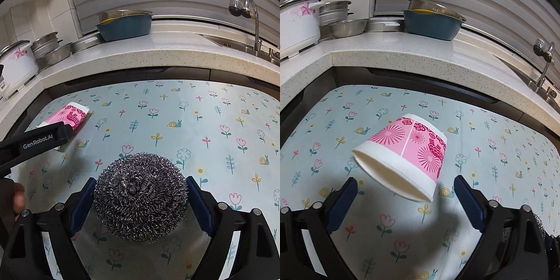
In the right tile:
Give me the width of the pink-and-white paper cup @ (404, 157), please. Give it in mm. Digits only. 78
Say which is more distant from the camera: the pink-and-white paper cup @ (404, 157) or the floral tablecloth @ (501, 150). floral tablecloth
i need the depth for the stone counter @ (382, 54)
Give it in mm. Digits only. 217
